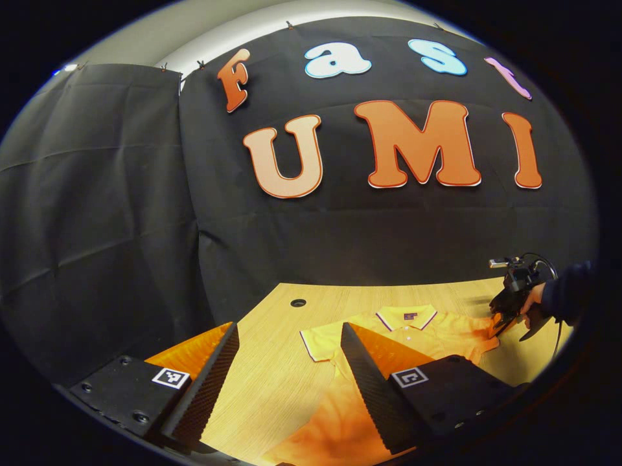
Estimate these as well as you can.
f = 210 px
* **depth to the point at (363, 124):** 552 mm
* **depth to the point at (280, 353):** 422 mm
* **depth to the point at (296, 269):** 777 mm
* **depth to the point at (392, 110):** 498 mm
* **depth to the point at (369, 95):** 504 mm
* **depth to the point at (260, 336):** 492 mm
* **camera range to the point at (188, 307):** 683 mm
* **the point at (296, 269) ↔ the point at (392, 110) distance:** 719 mm
